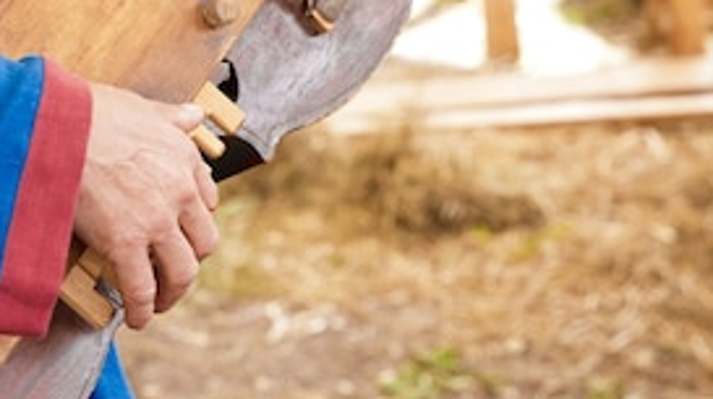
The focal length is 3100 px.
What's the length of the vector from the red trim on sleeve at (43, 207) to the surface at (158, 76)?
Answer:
0.15 m.
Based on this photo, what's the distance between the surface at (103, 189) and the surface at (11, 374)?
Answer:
0.14 m.
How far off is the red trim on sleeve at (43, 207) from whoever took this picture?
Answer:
1.83 m.
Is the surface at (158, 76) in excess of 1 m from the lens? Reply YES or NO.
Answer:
YES.
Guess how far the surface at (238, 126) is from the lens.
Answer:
2.00 m.
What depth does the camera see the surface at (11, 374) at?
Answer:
1.89 m.
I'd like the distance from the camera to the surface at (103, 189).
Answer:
1.85 m.
